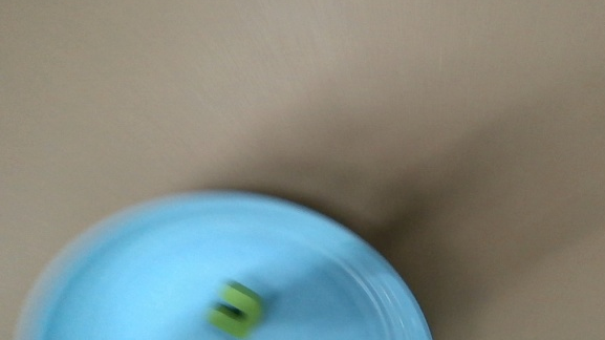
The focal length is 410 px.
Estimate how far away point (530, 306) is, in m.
0.212
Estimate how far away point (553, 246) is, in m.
0.204
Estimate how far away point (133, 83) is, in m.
0.179
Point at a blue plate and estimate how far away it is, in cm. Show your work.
Location: (112, 318)
Opposite edges: (21, 324), (426, 324)
Apparent size = 426 - 21 = 405 px
Physical size ~ 20.3 cm
Depth = focal length * physical size / apparent size = 410 * 20.3 / 405 = 20.6 cm
